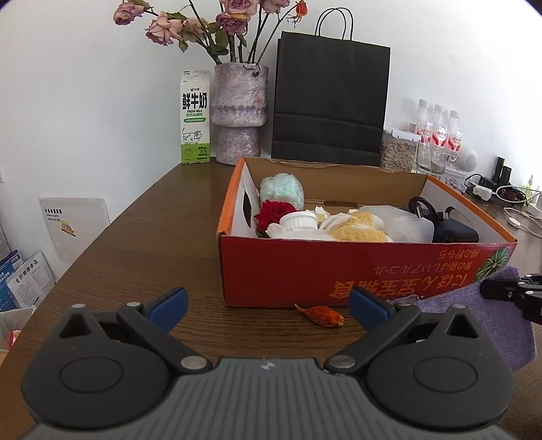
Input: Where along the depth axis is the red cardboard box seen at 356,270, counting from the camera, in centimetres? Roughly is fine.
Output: ~18 cm.
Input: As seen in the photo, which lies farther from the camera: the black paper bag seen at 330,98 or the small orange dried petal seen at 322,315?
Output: The black paper bag.
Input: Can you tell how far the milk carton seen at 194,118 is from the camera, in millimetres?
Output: ~537 mm.
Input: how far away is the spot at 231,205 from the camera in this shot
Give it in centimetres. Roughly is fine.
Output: ~21 cm.
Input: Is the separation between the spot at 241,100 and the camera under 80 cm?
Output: Yes.
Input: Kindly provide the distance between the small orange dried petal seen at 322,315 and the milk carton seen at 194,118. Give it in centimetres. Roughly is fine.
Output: ~52 cm.
